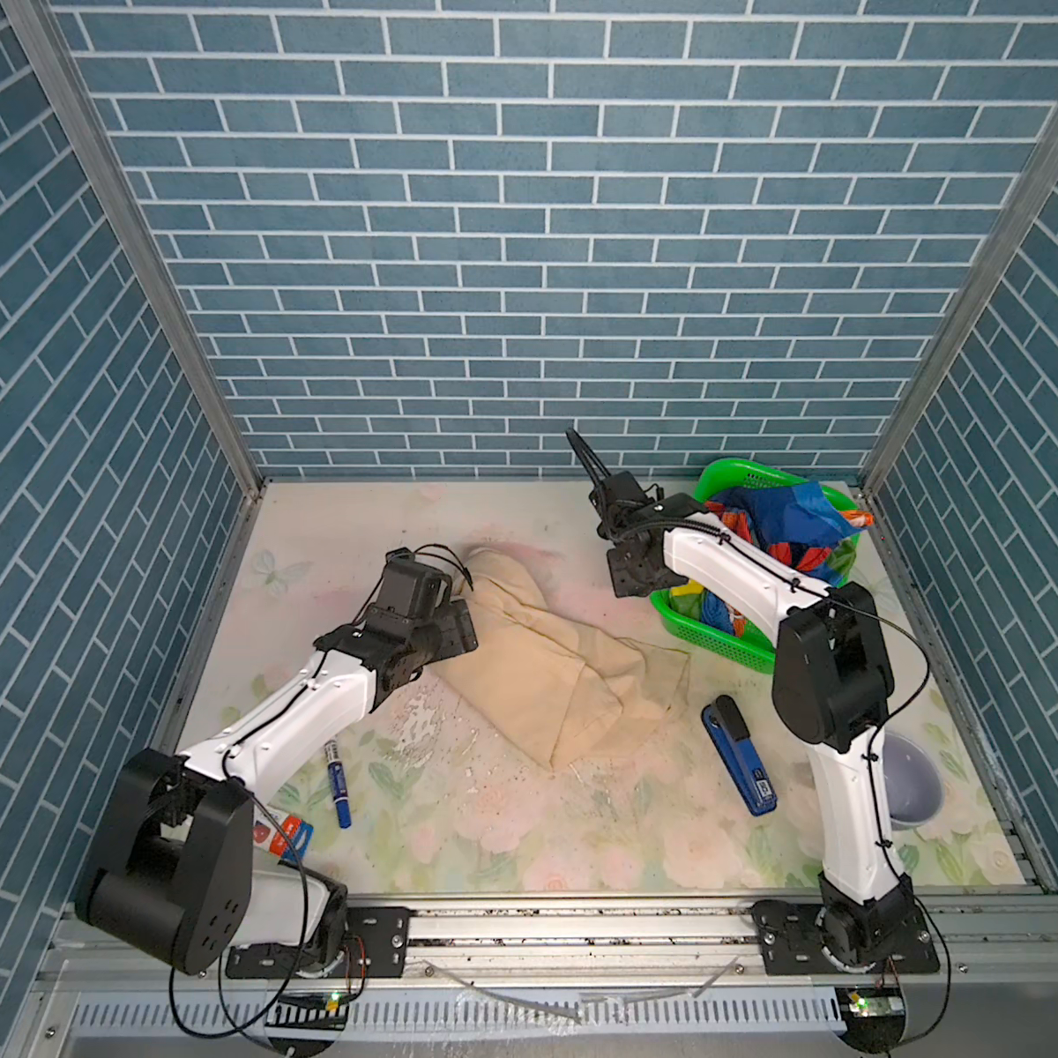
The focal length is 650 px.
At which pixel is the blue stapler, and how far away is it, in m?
(727, 726), 0.880 m
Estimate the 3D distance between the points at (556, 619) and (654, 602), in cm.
14.6
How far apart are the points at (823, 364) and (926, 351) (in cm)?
16.0
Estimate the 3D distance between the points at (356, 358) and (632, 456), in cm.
52.9
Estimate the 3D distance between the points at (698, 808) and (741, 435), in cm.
66.7
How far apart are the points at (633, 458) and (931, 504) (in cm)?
51.6
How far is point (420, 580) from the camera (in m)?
0.690
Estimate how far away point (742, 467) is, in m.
1.143
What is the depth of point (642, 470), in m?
1.276
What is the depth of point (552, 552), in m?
1.144
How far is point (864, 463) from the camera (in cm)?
125.9
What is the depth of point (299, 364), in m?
1.078
